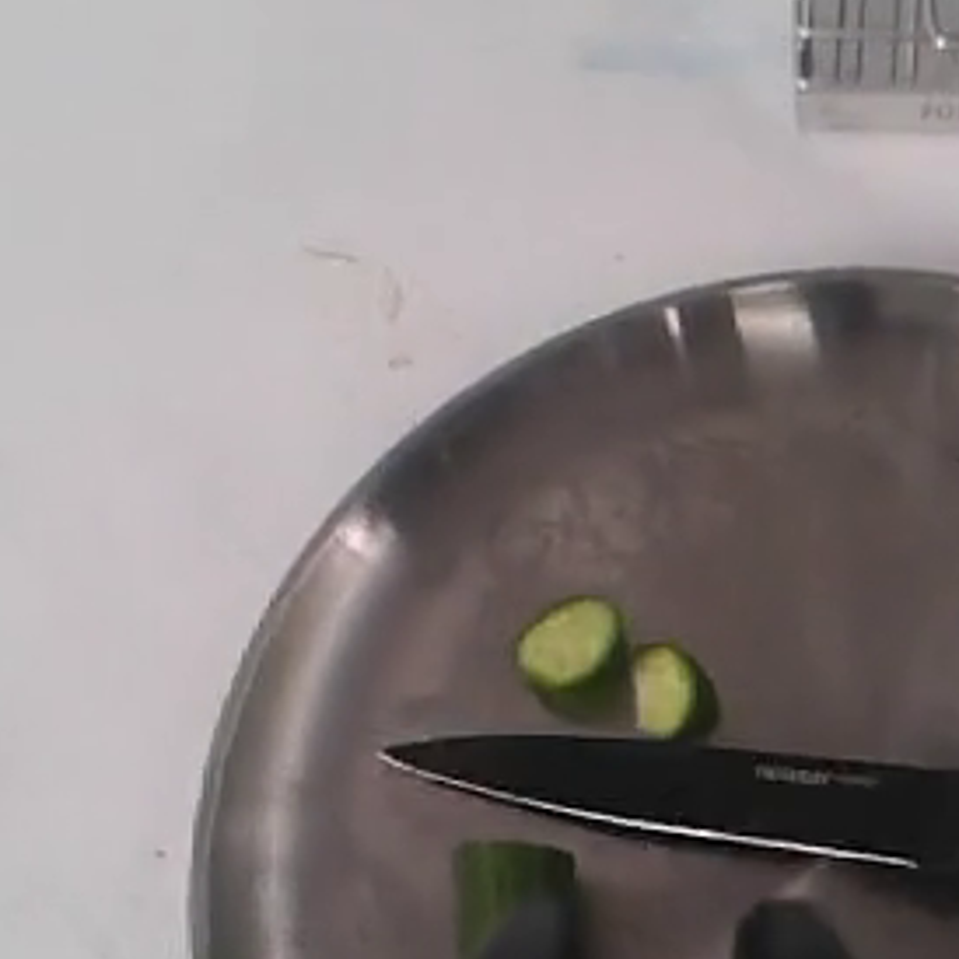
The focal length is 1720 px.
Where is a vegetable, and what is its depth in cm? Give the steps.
Pixel: (677, 705)
Edges: (673, 645), (673, 736)
Size in the image = 736 - 645 = 91 px
Real size ≈ 2.0 cm
Depth = focal length × real size / size in the image = 1720 × 2.0 / 91 = 37.8 cm
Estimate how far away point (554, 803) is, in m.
0.349
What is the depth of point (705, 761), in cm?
34.9
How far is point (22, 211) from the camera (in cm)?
44.7
